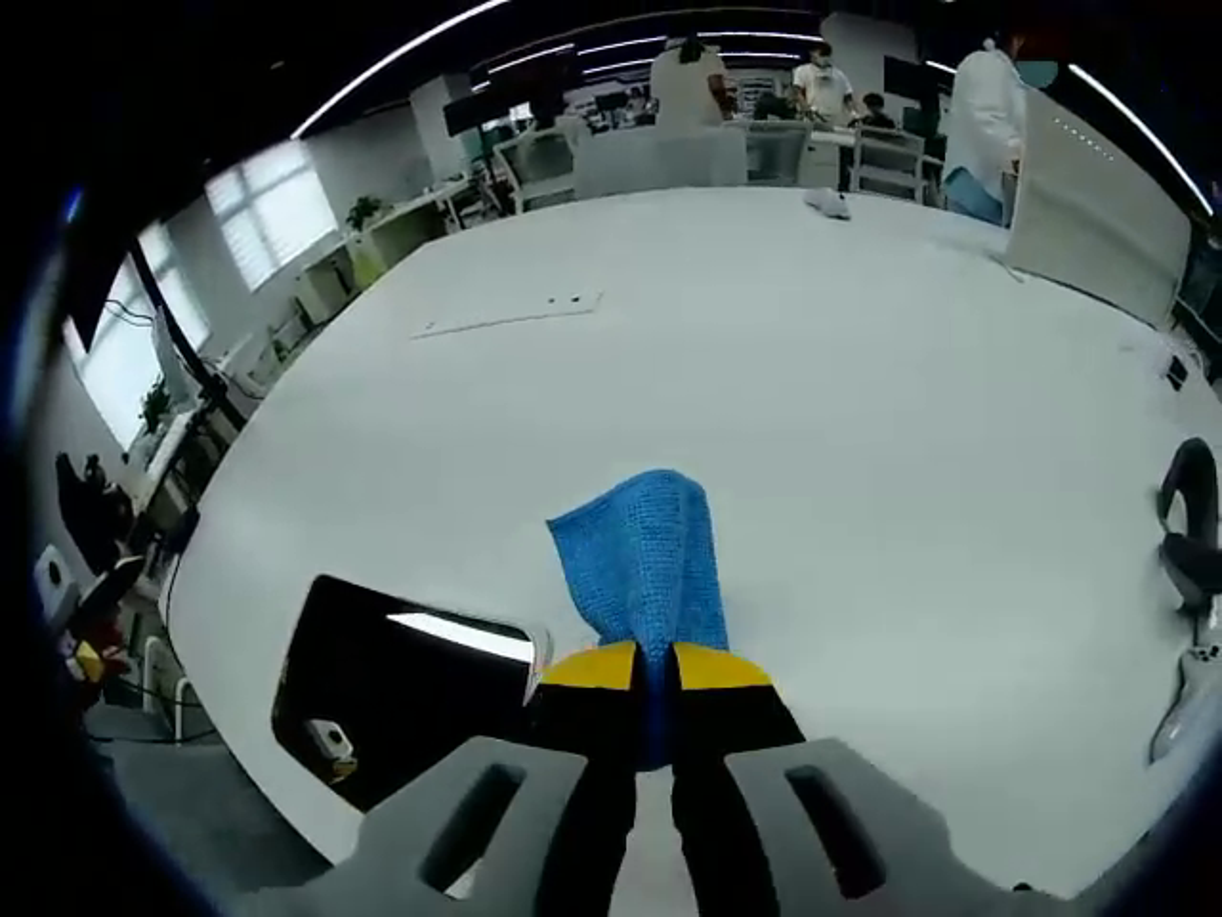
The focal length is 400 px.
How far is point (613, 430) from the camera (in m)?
0.305
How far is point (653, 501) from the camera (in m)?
0.128
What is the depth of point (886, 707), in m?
0.152
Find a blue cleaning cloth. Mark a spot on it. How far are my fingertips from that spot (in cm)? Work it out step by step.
Where the fingertips would meet: at (670, 627), depth ≈ 12.8 cm
Blue cleaning cloth: at (638, 562), depth ≈ 11.9 cm
Forward = object depth − fingertip depth = 11.9 − 12.8 = -0.9 cm
Right of the fingertips ≈ -1.1 cm
Down from the fingertips ≈ -2.6 cm
Distance = √(forward² + right² + down²) = √((-0.9)² + (-1.1)² + (-2.6)²) = 3.0 cm
